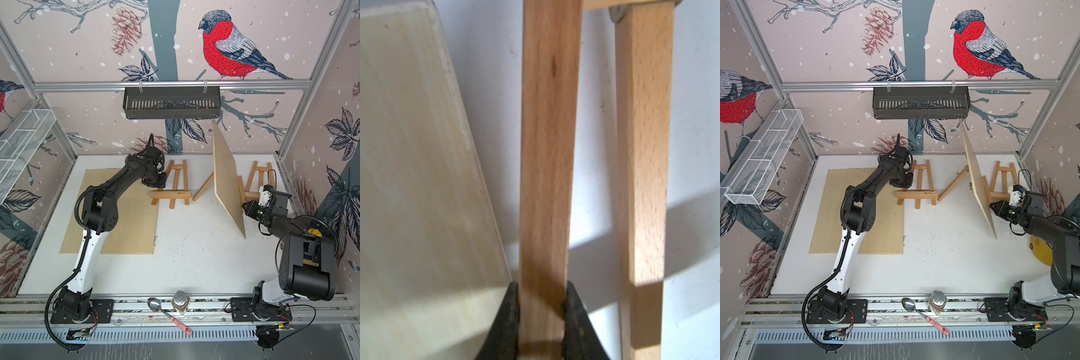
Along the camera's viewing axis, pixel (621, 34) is 9.0 cm out.
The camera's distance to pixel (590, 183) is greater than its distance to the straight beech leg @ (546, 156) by 4.8 cm.
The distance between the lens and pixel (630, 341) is 11.7 cm.
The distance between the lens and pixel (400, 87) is 8.1 cm.
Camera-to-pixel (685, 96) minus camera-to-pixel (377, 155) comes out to 4.1 cm.
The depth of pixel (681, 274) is 14.3 cm.
